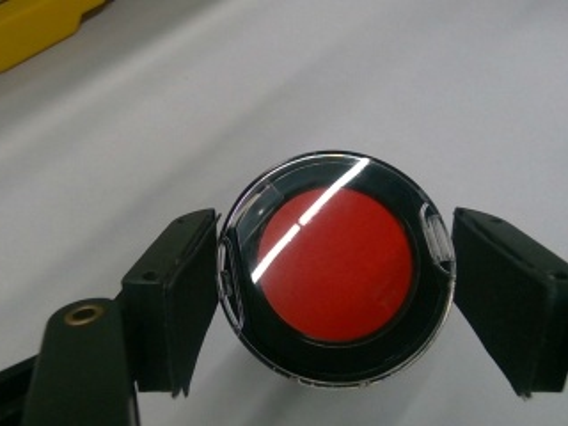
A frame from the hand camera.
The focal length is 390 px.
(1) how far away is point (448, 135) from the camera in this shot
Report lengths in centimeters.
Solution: 19.4 centimetres
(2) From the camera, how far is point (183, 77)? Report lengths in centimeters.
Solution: 21.7 centimetres
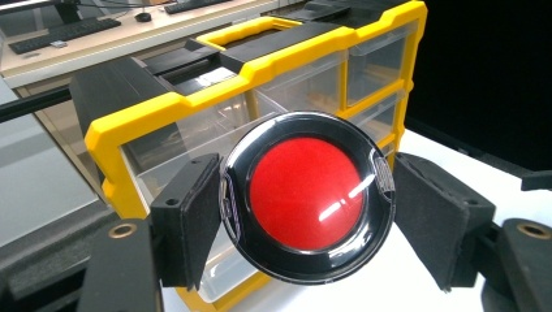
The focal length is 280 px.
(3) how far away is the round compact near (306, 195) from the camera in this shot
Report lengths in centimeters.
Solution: 8.3 centimetres
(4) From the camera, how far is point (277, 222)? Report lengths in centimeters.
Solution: 8.1 centimetres
